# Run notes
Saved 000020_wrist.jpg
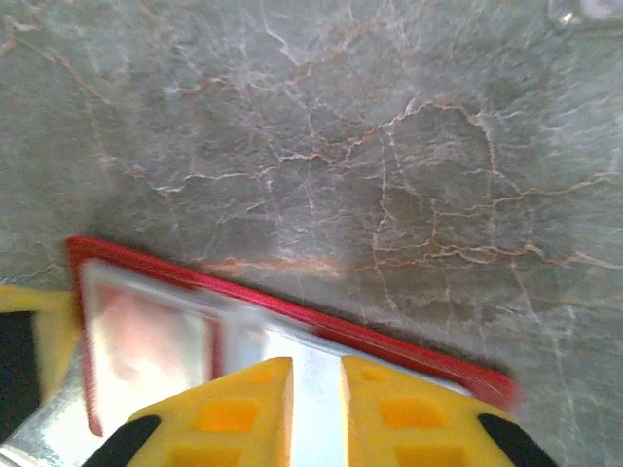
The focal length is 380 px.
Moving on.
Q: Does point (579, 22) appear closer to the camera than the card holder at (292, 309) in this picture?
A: yep
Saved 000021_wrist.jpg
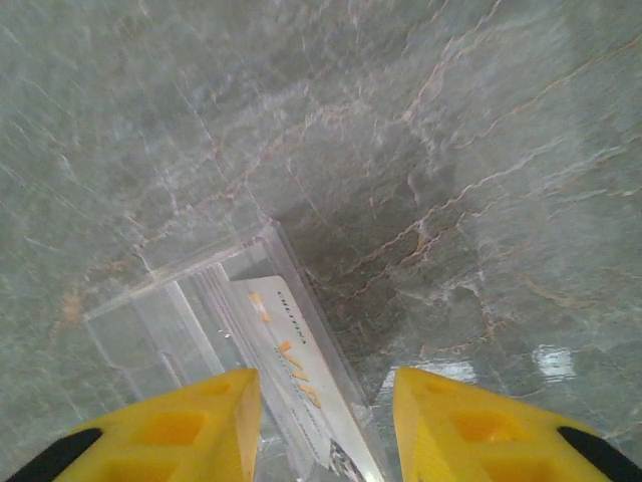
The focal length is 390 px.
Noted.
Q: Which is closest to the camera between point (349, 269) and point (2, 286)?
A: point (349, 269)
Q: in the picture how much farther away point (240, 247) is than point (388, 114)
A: 29 mm
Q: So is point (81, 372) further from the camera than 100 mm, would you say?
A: yep
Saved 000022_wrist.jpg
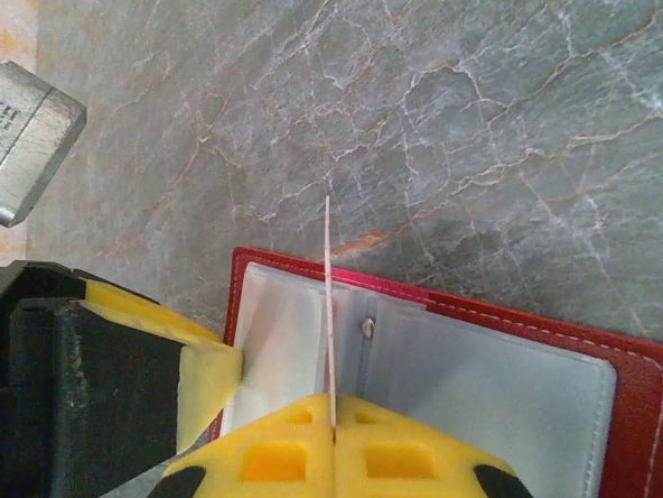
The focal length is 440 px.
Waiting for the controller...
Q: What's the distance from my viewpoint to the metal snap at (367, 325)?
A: 135 mm
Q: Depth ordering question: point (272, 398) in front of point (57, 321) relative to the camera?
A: nope
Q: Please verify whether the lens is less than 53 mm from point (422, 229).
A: nope
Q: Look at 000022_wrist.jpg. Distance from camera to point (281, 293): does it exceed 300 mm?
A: nope
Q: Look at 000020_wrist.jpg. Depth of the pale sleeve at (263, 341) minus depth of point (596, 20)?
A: 52 mm
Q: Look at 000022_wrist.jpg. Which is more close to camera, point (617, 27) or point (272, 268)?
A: point (617, 27)
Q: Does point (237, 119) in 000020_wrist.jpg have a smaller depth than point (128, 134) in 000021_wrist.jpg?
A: yep
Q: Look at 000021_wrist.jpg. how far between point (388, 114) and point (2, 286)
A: 238 mm
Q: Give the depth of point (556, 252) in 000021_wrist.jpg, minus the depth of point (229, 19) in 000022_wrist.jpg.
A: -58 mm
